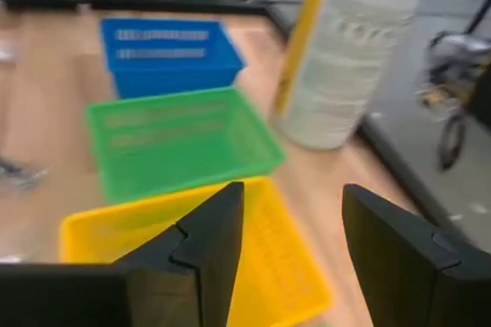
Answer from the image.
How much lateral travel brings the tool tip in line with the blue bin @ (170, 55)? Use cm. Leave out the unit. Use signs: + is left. 14.3
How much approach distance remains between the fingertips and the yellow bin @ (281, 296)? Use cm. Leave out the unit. 10.6
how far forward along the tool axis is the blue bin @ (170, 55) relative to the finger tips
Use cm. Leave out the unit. 38.6
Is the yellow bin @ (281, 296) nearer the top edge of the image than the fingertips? no
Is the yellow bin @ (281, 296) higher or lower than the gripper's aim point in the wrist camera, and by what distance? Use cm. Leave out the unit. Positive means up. -14.9
